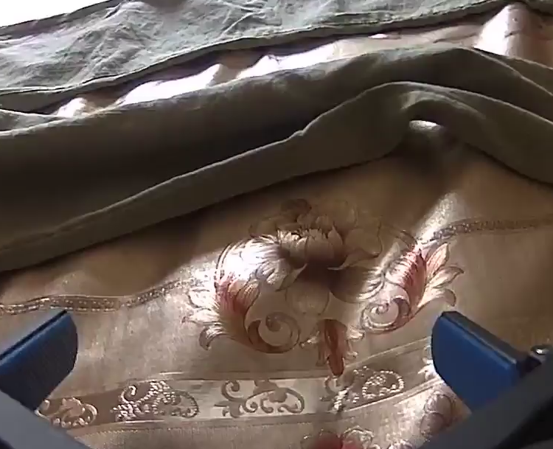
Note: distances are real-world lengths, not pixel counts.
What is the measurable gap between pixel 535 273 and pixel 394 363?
0.227 feet

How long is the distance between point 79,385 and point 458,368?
0.445 ft

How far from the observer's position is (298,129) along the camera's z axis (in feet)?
0.835

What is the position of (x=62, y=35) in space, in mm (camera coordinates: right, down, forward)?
(-187, -164, 436)

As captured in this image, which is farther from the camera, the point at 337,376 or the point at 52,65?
the point at 52,65

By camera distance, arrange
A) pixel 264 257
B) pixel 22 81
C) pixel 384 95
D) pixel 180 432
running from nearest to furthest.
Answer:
1. pixel 180 432
2. pixel 264 257
3. pixel 384 95
4. pixel 22 81

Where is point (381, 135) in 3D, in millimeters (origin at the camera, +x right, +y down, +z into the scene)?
(49, -41, 248)

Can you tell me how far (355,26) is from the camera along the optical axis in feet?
1.203

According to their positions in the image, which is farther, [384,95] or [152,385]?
[384,95]

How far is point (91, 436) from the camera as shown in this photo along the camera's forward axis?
0.170 metres

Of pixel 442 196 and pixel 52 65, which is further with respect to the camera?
pixel 52 65

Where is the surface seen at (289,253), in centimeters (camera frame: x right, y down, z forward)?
(0.5, 1.1, 21.7)

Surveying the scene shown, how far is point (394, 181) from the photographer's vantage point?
0.796 ft

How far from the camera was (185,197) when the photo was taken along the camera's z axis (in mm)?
239

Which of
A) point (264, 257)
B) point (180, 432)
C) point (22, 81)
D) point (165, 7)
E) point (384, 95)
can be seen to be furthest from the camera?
point (165, 7)

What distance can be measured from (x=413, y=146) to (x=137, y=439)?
17.9 centimetres

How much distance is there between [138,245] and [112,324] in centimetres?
4.2

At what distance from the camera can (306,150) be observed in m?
0.243

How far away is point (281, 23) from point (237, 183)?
19.9 centimetres

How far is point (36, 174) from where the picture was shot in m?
0.250

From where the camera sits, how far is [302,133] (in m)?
0.241

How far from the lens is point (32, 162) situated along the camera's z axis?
249 millimetres

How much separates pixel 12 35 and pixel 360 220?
399 mm
